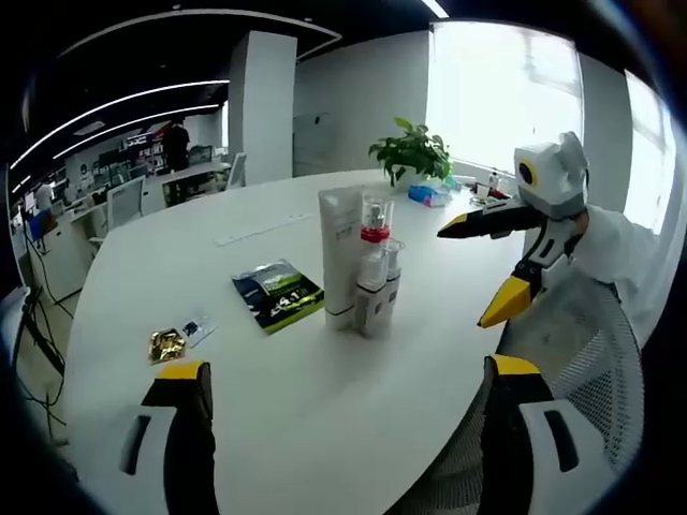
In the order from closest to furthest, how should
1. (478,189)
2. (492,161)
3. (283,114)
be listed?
(478,189) < (492,161) < (283,114)

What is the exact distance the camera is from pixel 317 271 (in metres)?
0.421

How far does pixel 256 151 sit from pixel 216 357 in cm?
295.3

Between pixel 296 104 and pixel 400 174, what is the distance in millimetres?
3371

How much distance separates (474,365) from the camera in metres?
0.243

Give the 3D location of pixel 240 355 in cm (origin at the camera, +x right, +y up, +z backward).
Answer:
(-13.6, -12.6, -24.7)

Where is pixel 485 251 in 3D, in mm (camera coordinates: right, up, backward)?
(375, 14, -536)

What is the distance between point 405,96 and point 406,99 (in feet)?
0.157

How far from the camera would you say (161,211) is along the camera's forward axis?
2.422 ft

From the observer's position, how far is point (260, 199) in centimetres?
83.4

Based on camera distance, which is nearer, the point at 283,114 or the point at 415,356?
the point at 415,356

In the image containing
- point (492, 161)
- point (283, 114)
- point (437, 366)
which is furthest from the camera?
point (283, 114)

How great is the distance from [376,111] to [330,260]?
9.556ft

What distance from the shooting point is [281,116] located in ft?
8.384

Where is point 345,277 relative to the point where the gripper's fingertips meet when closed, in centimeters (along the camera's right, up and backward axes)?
(0.0, 2.7, -13.3)

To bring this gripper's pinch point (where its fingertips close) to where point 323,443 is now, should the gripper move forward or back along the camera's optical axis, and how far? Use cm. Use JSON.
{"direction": "forward", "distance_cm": 3.9}

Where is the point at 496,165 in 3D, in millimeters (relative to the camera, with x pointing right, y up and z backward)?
(1521, 931, -1823)

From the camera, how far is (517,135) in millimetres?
1527

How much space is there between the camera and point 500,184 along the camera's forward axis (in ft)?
4.129

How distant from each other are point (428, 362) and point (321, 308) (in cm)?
17.4

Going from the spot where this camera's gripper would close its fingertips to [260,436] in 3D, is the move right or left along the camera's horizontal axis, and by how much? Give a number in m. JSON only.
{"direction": "left", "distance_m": 0.085}

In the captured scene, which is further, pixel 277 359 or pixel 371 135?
pixel 371 135

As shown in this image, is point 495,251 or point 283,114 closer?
point 495,251

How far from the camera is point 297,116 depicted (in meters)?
3.288

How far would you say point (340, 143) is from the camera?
117.15 inches

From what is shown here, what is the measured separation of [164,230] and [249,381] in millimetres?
649

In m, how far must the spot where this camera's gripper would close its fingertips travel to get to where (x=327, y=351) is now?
0.161
